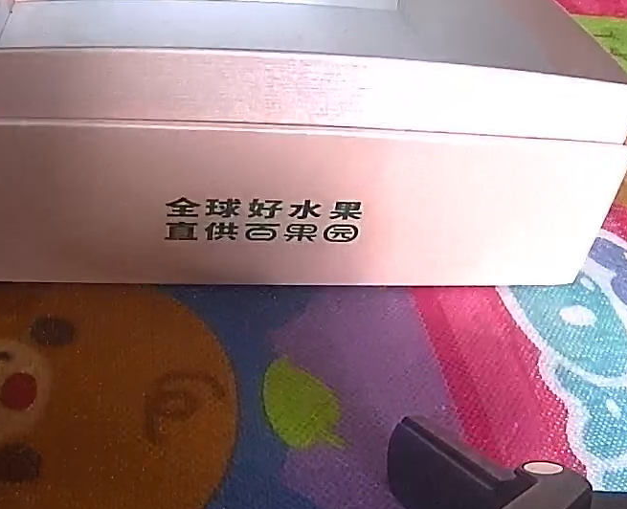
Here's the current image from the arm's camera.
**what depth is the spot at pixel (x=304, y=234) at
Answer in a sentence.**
The camera sees the spot at pixel (x=304, y=234) at a depth of 17.5 cm.

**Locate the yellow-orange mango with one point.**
I don't see any yellow-orange mango in this image.

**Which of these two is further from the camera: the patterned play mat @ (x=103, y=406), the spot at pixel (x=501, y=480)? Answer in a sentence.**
Between the patterned play mat @ (x=103, y=406) and the spot at pixel (x=501, y=480), the more distant from the lens is the patterned play mat @ (x=103, y=406).

